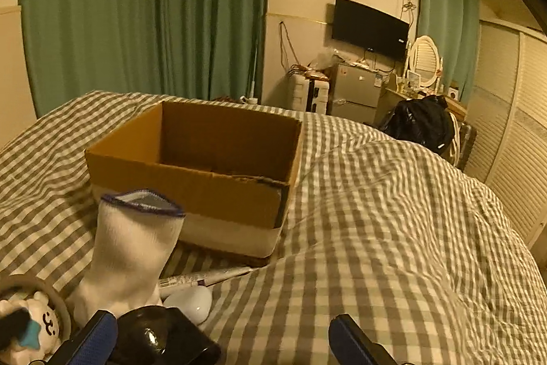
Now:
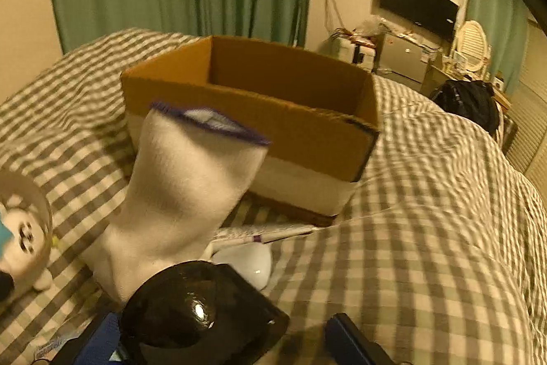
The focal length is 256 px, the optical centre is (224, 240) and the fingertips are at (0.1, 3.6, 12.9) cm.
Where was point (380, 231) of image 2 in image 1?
[299, 267]
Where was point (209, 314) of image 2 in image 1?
[162, 343]
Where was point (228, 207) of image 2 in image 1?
[160, 263]
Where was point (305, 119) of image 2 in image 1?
[226, 185]
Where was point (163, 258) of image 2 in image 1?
[120, 301]
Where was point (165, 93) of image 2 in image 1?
[119, 168]
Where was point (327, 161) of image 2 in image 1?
[249, 216]
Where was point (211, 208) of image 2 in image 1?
[148, 264]
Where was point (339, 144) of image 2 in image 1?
[256, 201]
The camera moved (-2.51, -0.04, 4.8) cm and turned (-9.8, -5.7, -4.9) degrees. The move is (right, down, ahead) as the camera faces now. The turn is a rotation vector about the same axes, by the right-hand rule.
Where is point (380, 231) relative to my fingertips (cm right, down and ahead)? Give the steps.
Same point in image 1: (299, 267)
Lens distortion: too large to triangulate
Depth by eye ~ 15.1 cm
Right of the camera ~ 10.7 cm
Down from the camera ~ -0.6 cm
Offset = (right, down, depth) - fingertips = (10.7, -0.6, 15.1) - (0.1, 3.6, 12.9) = (10.6, -4.2, 2.2) cm
Between the fingers? no
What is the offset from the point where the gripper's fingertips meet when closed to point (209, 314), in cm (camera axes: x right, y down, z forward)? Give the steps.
Same point in image 1: (162, 343)
Lens distortion: too large to triangulate
Depth by eye ~ 10.1 cm
Right of the camera = (x - centre x) * depth / focal length = (209 - 224) * 10.1 / 256 = -0.6 cm
Down from the camera = (y - centre y) * depth / focal length = (314 - 240) * 10.1 / 256 = 2.9 cm
Offset = (right, down, depth) - fingertips = (-0.6, 2.9, 10.1) - (0.1, 3.6, 12.9) = (-0.7, -0.7, -2.8) cm
Between the fingers? maybe
